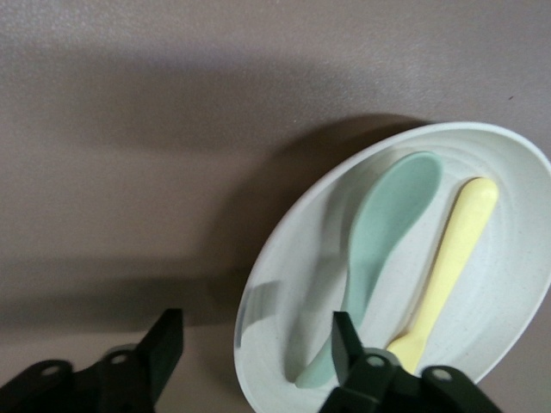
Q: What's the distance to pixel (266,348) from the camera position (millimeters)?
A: ~182 millimeters
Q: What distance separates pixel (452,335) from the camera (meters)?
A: ~0.232 meters
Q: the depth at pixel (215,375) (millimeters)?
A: ~185 millimeters
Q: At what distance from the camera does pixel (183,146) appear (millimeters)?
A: ~134 millimeters
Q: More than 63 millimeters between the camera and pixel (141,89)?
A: Yes
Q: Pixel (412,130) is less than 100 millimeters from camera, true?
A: No
